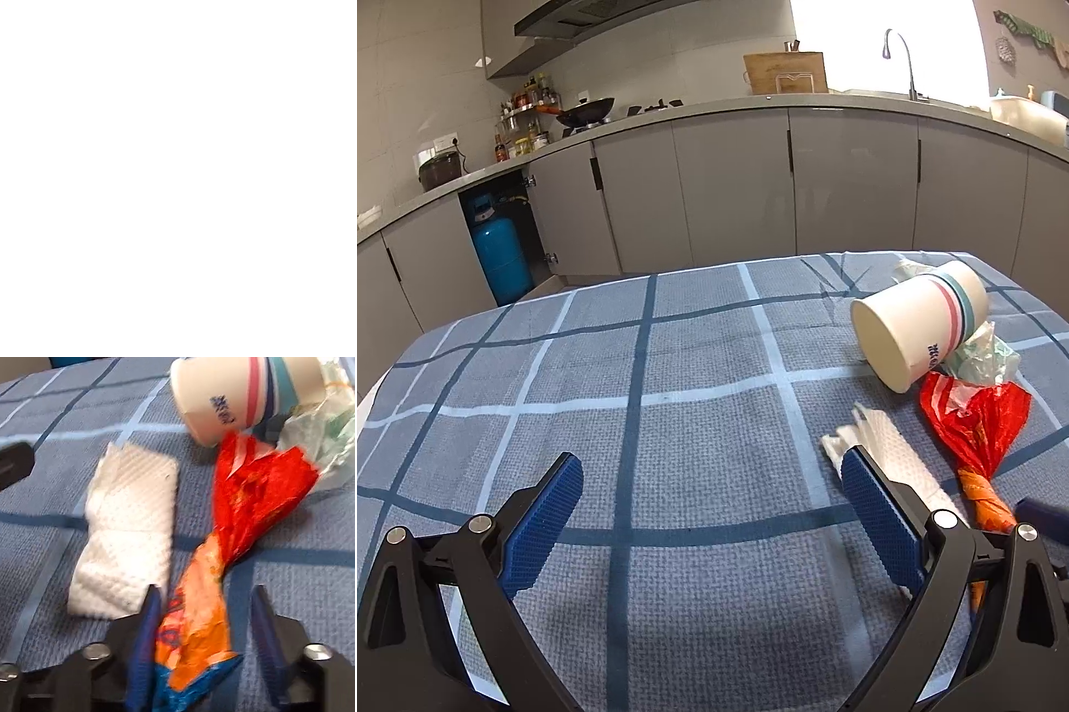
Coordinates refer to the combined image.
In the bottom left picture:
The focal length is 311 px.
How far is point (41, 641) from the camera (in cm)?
12.7
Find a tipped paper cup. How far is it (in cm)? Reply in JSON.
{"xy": [242, 383], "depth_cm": 16.9}
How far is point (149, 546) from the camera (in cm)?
14.6
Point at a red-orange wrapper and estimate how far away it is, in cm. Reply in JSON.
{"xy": [253, 495], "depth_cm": 14.2}
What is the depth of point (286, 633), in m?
0.088
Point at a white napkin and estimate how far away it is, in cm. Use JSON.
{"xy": [127, 530], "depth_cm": 15.0}
